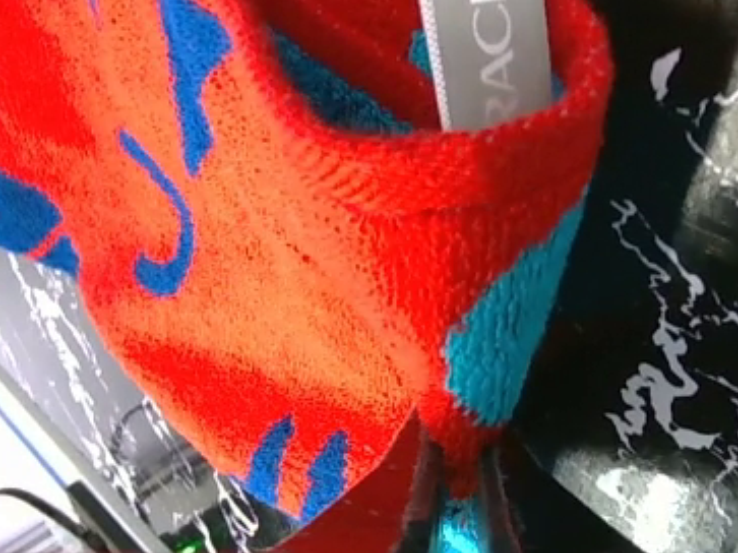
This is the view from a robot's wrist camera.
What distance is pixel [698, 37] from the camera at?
Maybe 8.4 centimetres.
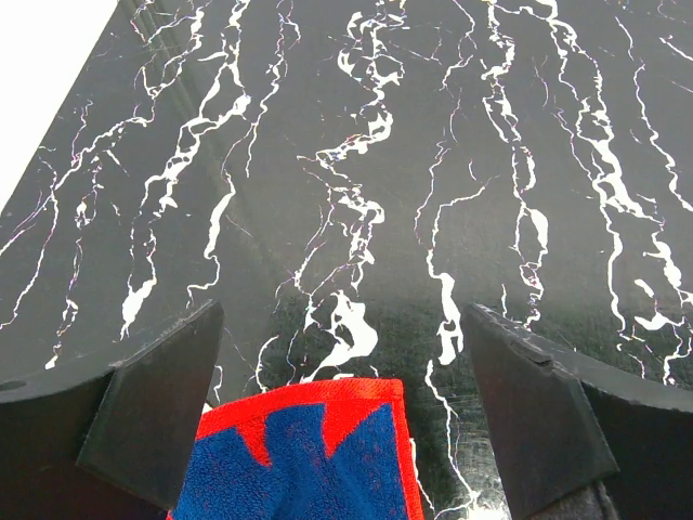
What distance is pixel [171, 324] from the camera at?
Maybe 12.1 centimetres.
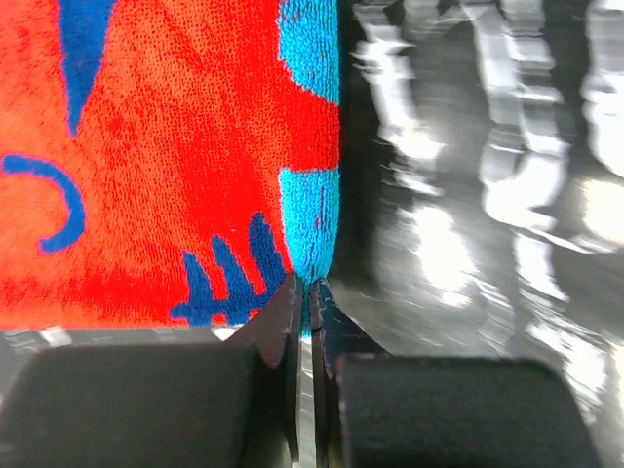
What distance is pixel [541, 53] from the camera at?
Maybe 12.1 centimetres.
